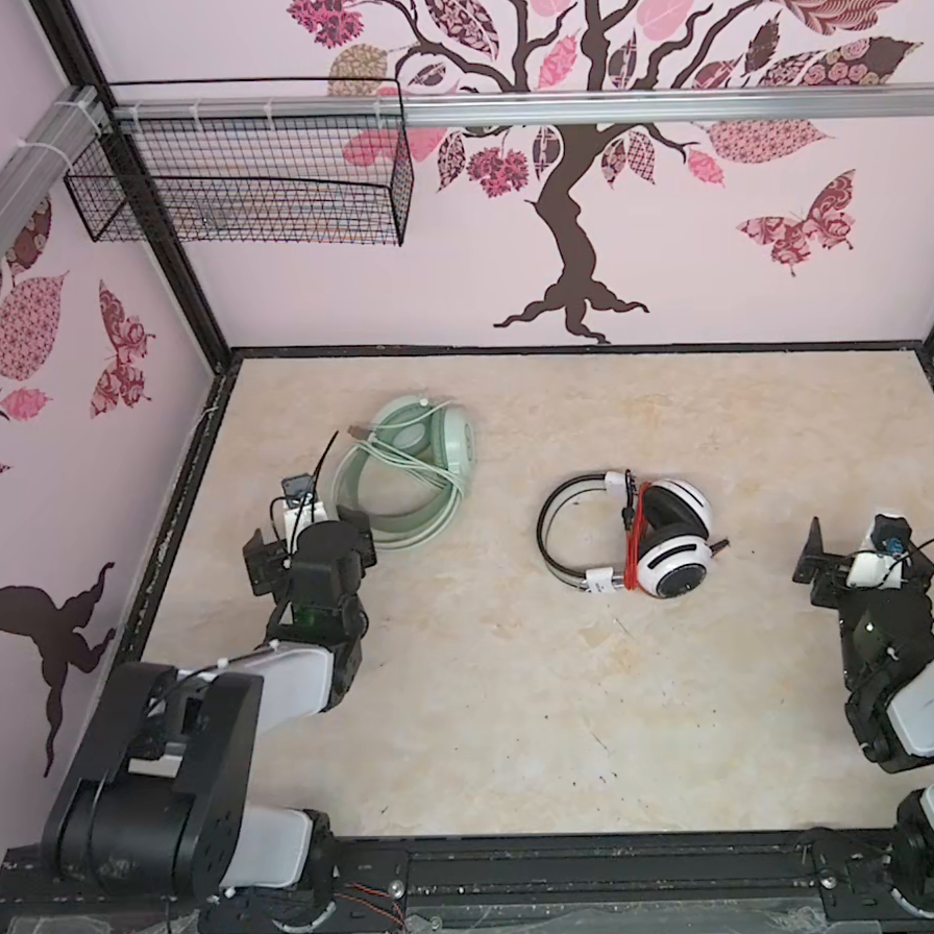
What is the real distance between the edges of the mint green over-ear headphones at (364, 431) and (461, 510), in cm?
17.3
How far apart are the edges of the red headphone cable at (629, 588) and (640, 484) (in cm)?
12.8
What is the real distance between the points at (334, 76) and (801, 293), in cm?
75.6
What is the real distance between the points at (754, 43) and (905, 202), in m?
0.36
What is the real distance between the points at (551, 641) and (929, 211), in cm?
82.8
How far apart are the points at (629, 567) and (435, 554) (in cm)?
26.1
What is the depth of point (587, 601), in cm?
94.9
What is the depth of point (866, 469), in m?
1.09
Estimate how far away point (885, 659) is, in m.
0.71
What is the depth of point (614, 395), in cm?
117.7
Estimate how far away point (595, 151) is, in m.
1.02
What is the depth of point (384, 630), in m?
0.94
